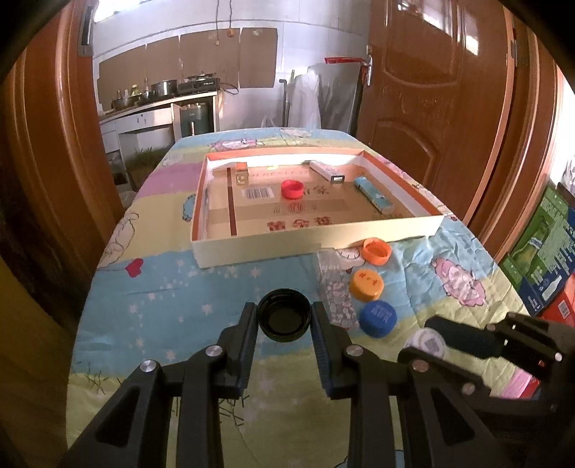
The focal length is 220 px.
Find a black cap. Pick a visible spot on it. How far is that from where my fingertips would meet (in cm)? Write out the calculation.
Where the fingertips would meet: pixel (284, 308), depth ~ 13.1 cm
Black cap: pixel (285, 321), depth ~ 11.9 cm
Forward = object depth - fingertip depth = 11.9 - 13.1 = -1.2 cm
Right of the fingertips ~ 0.0 cm
Down from the fingertips ~ 0.4 cm
Distance = sqrt(forward**2 + right**2 + down**2) = sqrt((-1.2)**2 + 0.0**2 + 0.4**2) = 1.3 cm
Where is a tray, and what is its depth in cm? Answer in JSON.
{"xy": [312, 239], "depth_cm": 20.2}
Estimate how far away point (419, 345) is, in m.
0.105
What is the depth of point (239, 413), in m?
0.110
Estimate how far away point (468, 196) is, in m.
0.462
